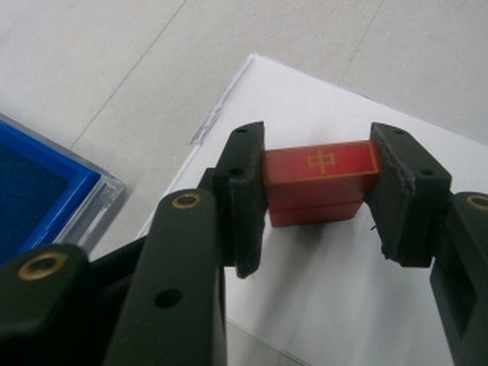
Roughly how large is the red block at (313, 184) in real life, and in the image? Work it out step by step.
Real size ≈ 3.3 cm
Edge pixels: (266, 189), (374, 178)
Size in the image = √((374 − 266)² + (189 − 178)²) = 109 px
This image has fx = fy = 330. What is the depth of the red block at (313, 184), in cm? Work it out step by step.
Depth = focal length × real size / size in the image = 330 × 3.3 / 109 = 10.0 cm
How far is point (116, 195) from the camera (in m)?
0.14
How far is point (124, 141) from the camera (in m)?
0.14
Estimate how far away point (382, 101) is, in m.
0.15
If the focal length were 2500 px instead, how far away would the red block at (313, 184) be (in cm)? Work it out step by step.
Depth = focal length × real size / size in the image = 2500 × 3.3 / 109 = 75.7 cm
